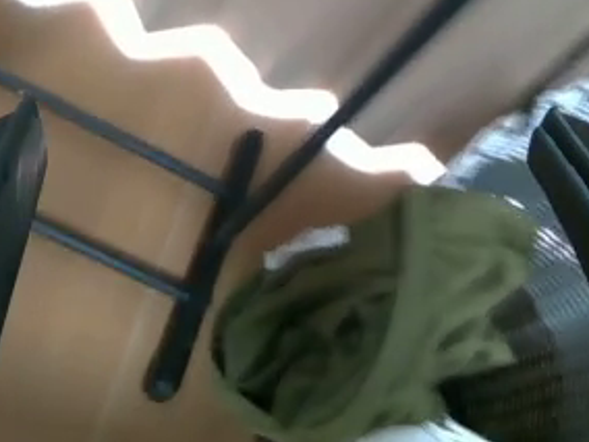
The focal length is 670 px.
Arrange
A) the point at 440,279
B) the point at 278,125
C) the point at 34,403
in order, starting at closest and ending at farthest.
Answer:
the point at 440,279 < the point at 34,403 < the point at 278,125

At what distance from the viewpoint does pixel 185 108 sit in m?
0.87

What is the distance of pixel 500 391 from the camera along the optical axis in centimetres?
91.4

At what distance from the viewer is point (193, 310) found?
2.587ft

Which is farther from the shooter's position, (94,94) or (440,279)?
(94,94)

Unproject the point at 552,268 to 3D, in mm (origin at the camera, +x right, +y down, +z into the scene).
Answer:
(312, 56, 850)

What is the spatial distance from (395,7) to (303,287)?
1.635ft

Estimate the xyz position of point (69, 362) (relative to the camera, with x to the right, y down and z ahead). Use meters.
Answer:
(-0.243, 0.152, 0.724)

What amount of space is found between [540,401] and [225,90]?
561 millimetres

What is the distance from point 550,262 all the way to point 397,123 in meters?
0.30

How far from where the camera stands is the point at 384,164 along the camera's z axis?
3.432ft

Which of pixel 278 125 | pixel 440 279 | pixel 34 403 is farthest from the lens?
pixel 278 125

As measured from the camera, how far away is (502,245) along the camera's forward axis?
0.42 metres

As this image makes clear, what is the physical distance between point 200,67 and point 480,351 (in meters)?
0.61

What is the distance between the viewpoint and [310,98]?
96.9 cm

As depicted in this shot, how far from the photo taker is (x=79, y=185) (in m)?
0.77

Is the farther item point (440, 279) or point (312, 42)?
point (312, 42)

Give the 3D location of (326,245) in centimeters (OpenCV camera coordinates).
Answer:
(2.0, 1.6, 44.5)

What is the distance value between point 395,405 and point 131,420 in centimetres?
42.8

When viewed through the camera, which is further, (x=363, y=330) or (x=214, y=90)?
(x=214, y=90)

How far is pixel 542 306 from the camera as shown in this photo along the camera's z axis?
0.88 meters

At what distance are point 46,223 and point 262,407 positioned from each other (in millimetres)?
407

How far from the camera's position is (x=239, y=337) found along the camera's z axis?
466mm
